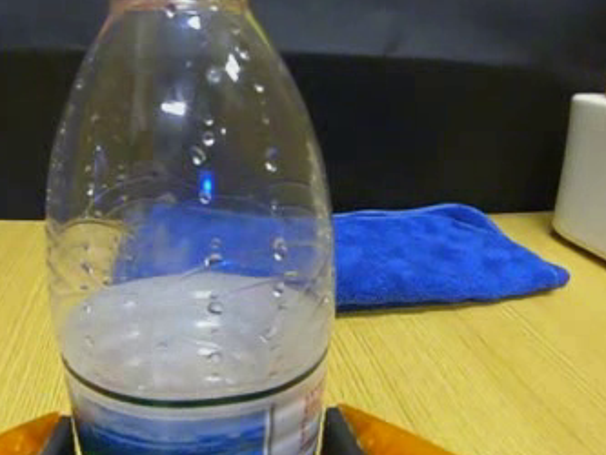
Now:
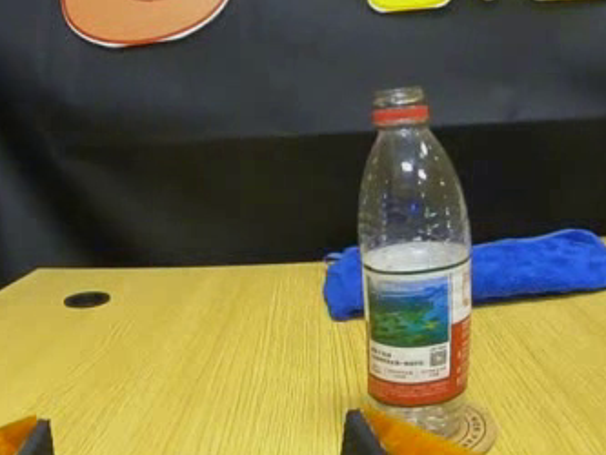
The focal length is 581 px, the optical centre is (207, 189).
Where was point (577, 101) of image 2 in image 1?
[477, 41]
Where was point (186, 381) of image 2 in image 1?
out of view
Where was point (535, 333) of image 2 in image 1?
[410, 378]
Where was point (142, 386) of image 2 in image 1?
out of view
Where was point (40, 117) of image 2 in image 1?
out of view
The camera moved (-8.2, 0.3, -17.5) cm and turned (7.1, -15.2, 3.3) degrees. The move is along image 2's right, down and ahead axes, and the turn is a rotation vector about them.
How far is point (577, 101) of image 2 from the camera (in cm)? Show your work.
Same point in image 1: (477, 41)
Lens distortion: too large to triangulate
Depth by eye ~ 60.7 cm
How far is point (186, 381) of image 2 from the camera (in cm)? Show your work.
Same point in image 1: out of view, so can't triangulate
Depth by eye ~ 39.5 cm
